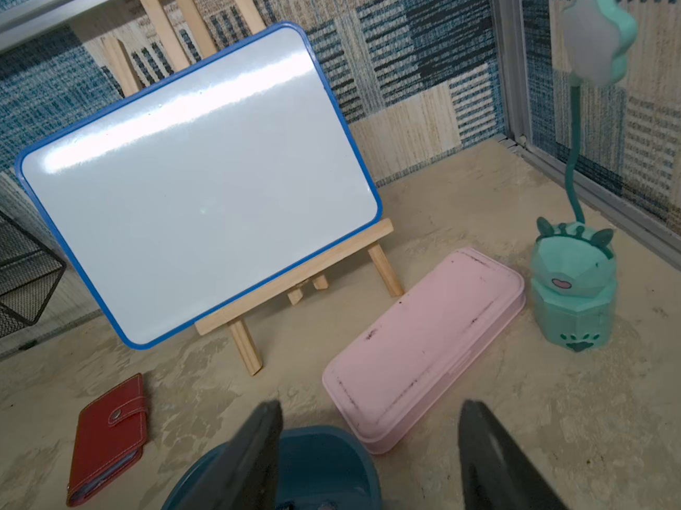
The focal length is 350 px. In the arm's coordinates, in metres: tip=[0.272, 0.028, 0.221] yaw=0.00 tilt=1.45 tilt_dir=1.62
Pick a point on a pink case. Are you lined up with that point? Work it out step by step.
Pink case: pixel (394, 370)
Going straight down, the gripper lands: below the image
Offset right in the image: about -0.041 m
Offset up in the image: about 0.139 m
Image right, in the arm's axes = (cos(yaw), sin(yaw)) = (cos(0.00), sin(0.00)) = (1.000, 0.000)
Image up, in the arm's axes = (-sin(yaw), cos(yaw)) = (0.000, 1.000)
Move = offset right * image right + offset up * image up = -0.041 * (1.000, 0.000) + 0.139 * (0.000, 1.000) = (-0.041, 0.139) m
Target = tip + move = (0.272, 0.028) + (-0.041, 0.139) = (0.231, 0.167) m
Length of the move = sqrt((-0.041)^2 + 0.139^2) = 0.145 m
Lined up (within 0.02 m)? 0.145 >= 0.02, so no
